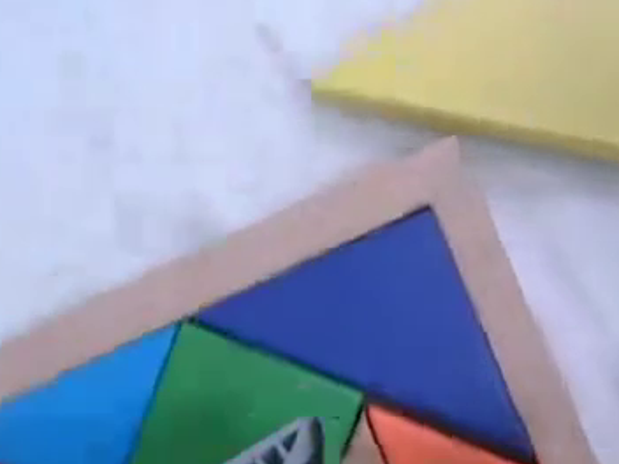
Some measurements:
The square wooden tray at (159, 296) is less than 200 millimeters from camera, true? Format: JSON
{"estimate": true}
Pixel (415, 255) is less than 200 millimeters from camera, true? Format: JSON
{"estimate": true}
Pixel (87, 152) is less than 300 millimeters from camera, true? Format: JSON
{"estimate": true}
Pixel (445, 94) is less than 190 millimeters from camera, true? Format: JSON
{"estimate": true}
Pixel (99, 398) is less than 90 millimeters from camera, true? Format: JSON
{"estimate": false}
